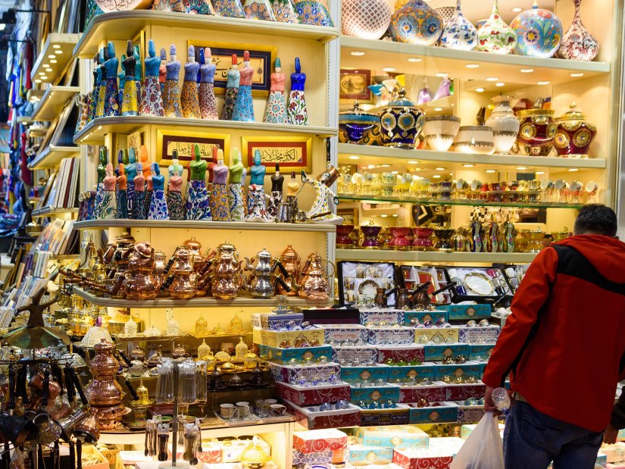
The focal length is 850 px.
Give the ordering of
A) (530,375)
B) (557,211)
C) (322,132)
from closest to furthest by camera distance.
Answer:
(530,375), (322,132), (557,211)

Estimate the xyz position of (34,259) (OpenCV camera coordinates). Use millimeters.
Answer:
(-2373, 214, 7195)

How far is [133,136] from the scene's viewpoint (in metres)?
4.95

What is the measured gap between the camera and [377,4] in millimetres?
5607

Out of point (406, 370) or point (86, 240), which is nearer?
point (406, 370)

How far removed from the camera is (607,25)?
20.1 feet

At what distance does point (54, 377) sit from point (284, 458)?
1.21 metres

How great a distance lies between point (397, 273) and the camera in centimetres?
572

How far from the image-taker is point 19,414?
3400 mm

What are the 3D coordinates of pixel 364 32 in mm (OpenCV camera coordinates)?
(326, -1285, 5591)

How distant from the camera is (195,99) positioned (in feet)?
15.3

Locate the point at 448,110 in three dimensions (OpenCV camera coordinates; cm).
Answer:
(95, -86, 608)

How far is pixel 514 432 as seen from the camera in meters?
3.53

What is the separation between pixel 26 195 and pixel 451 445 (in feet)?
25.3

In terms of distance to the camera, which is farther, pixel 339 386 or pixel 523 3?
pixel 523 3

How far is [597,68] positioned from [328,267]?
2.56 m

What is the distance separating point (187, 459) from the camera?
11.8 ft

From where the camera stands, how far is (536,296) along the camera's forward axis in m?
3.40

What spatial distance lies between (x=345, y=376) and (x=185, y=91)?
1.76 meters

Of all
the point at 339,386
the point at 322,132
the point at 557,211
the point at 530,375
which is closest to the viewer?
the point at 530,375

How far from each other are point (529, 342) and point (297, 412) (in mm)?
1206

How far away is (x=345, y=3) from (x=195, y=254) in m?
2.06

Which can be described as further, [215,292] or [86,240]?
[86,240]
